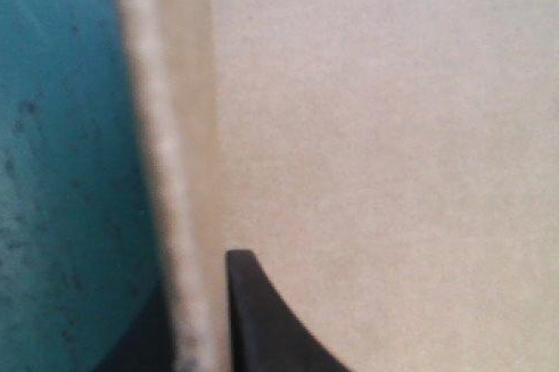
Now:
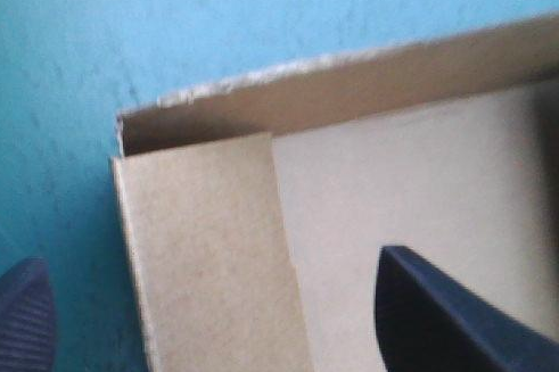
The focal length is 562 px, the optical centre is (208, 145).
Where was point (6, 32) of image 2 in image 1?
out of view
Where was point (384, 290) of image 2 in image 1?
on the gripper
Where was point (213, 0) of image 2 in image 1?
out of view
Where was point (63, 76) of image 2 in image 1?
out of view
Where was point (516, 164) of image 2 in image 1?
out of view
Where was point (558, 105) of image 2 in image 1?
out of view
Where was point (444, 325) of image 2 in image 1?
on the gripper
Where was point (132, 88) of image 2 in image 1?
out of view
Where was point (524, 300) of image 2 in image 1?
out of view
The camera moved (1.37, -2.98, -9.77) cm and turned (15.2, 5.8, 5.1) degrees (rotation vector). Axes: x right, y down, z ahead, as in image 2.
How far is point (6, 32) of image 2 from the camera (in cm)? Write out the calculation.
Match in image 1: out of view, so can't triangulate
Depth ≈ 26.3 cm
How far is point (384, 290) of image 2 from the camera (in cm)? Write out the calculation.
Match in image 1: it moves with the camera, so can't triangulate
Depth ≈ 11.4 cm
